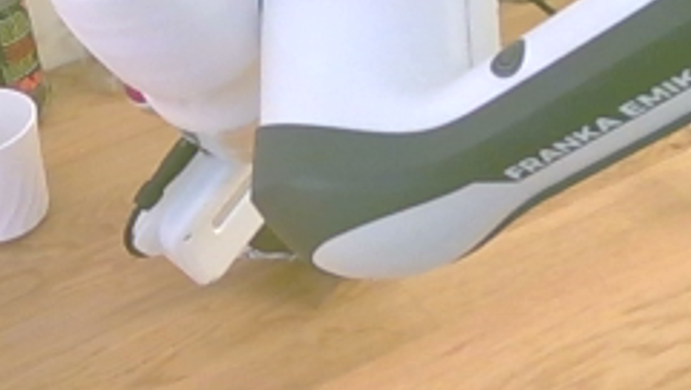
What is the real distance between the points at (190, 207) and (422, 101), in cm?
21.2
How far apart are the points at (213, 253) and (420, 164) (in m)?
0.252
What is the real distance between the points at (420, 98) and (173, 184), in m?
0.211
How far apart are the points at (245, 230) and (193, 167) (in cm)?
6.6
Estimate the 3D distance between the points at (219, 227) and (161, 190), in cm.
5.1
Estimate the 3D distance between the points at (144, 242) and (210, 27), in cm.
16.9
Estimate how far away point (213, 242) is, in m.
0.597
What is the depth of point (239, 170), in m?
0.574
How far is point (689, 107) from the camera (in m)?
0.346
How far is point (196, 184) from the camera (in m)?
0.567
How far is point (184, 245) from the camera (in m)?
0.574
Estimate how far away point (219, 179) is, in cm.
56.7
